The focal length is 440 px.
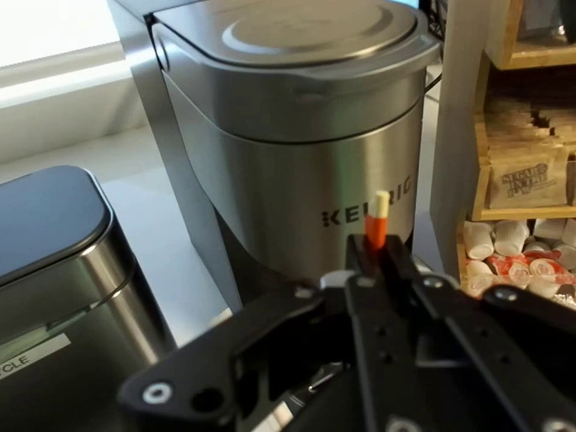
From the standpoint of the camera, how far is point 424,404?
0.07m

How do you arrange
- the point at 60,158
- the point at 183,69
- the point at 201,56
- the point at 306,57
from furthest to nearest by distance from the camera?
1. the point at 60,158
2. the point at 183,69
3. the point at 201,56
4. the point at 306,57

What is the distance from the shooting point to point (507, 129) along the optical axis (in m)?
0.41

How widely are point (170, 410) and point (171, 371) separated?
10 mm

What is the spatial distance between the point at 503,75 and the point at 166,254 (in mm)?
465

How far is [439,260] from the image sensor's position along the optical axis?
0.53m

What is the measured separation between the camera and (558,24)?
0.30 m

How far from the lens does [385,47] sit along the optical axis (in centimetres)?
19.1

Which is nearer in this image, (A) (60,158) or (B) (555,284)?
(B) (555,284)

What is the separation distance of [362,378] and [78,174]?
0.33 m

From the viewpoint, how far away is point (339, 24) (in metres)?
0.21

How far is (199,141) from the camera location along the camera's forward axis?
0.906 feet

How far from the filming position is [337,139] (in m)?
0.20

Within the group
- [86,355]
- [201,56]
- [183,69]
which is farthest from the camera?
[86,355]

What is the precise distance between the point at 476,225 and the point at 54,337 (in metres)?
0.41

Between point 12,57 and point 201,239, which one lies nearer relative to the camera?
point 201,239

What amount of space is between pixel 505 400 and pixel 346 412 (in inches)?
1.09

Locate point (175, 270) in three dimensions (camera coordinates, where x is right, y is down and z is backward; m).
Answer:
(-0.147, 0.072, -0.577)

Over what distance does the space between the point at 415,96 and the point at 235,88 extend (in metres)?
0.09

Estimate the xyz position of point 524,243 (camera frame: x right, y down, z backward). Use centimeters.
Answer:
(25.6, 3.0, -47.6)

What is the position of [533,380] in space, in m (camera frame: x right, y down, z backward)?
(0.045, 0.030, -0.080)

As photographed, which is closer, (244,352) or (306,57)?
(244,352)

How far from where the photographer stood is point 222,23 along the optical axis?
0.802 ft
